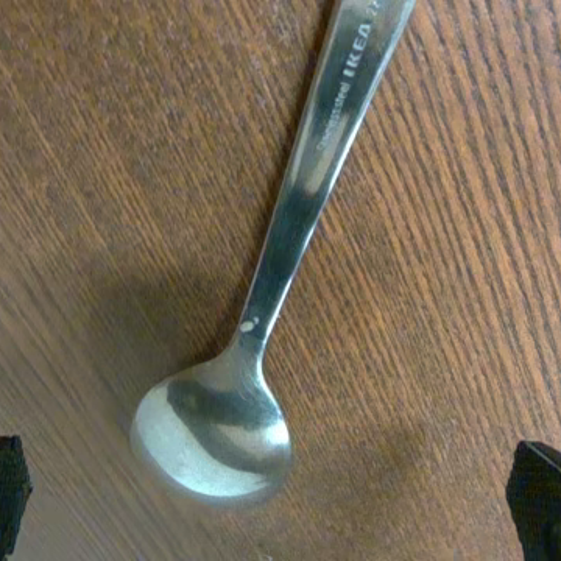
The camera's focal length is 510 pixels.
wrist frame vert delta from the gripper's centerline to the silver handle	up 3.0 inches
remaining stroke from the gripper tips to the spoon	1.4 inches
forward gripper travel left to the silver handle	1.3 inches
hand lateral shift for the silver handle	right 0.8 inches
